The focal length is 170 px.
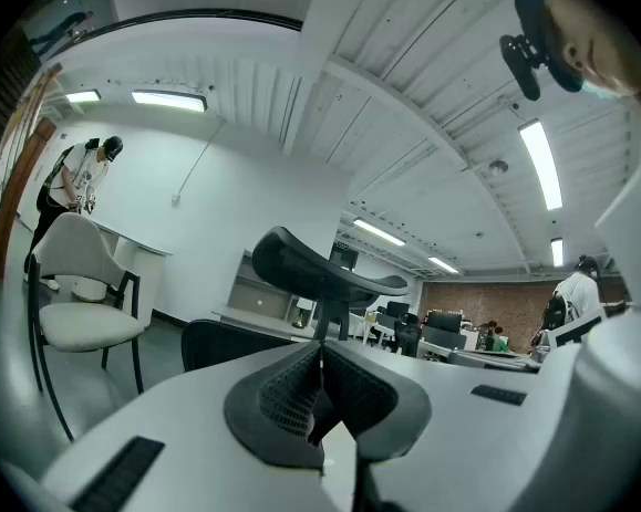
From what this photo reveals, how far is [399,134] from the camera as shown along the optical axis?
4.909ft

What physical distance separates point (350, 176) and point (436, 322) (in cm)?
265.3

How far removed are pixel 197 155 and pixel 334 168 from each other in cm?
181.5

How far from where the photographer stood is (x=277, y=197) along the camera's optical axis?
1897mm

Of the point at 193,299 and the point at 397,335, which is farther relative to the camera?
the point at 397,335

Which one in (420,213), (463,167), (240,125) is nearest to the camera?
(463,167)

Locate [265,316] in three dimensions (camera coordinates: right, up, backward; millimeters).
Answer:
(-572, -626, -1611)

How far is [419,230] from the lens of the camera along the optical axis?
326.7 cm

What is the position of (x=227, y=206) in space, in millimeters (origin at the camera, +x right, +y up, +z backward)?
(-1025, 557, -1679)

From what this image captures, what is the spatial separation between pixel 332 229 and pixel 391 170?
116.3 cm

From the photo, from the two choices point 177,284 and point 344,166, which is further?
point 344,166

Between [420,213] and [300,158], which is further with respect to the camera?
[420,213]

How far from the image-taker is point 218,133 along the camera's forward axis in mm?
1714

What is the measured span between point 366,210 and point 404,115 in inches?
83.27

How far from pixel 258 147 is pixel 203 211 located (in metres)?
1.08

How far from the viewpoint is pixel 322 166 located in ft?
7.16

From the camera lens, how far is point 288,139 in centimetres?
172.8

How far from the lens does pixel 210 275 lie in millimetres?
1526

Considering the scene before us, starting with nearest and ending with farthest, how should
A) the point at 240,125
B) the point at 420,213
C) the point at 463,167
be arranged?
the point at 463,167 < the point at 240,125 < the point at 420,213

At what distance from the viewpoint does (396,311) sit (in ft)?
10.31

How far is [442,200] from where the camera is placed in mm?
2210

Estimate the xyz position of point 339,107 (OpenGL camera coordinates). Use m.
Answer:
(0.190, 1.535, -1.401)

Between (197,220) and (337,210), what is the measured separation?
1663mm
